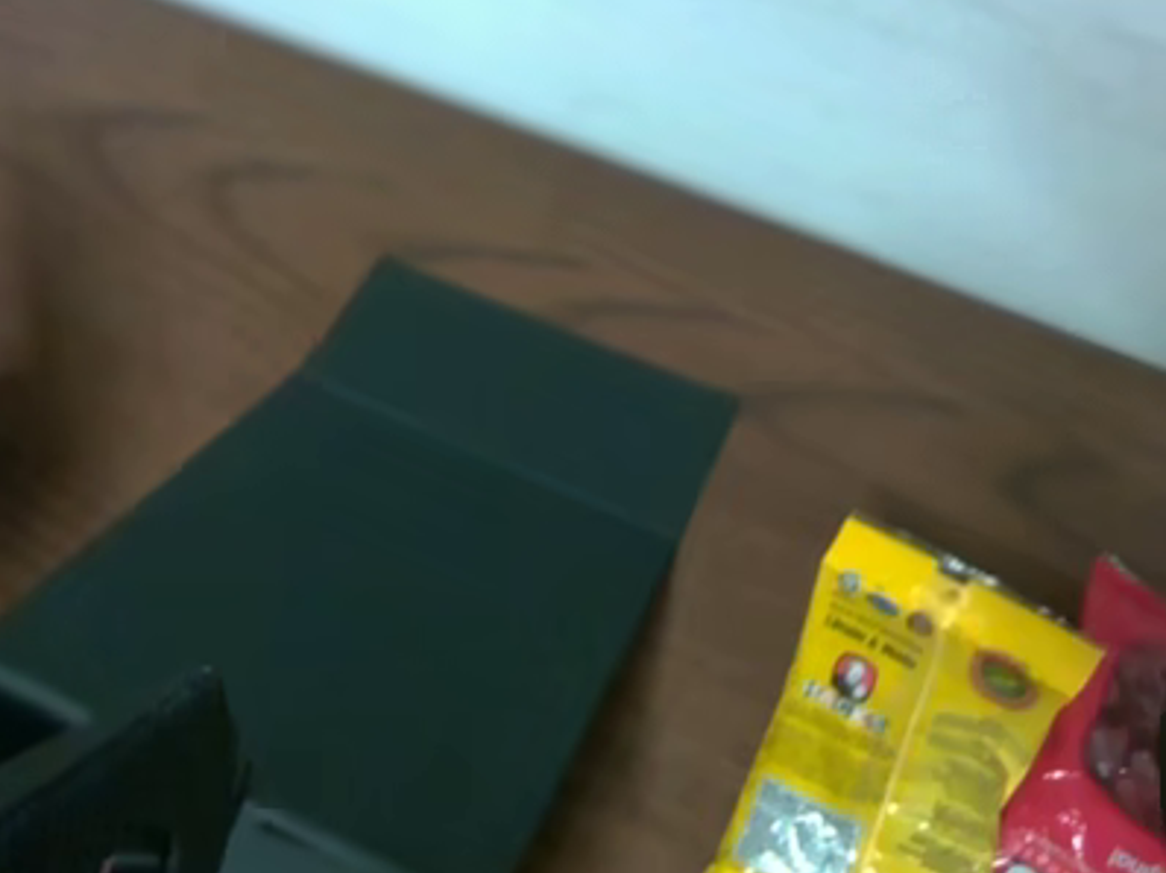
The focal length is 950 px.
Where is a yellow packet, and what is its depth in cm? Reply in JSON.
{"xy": [936, 675], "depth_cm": 37.7}
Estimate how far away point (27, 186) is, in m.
0.499
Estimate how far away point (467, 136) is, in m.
0.532
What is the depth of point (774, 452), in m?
0.456
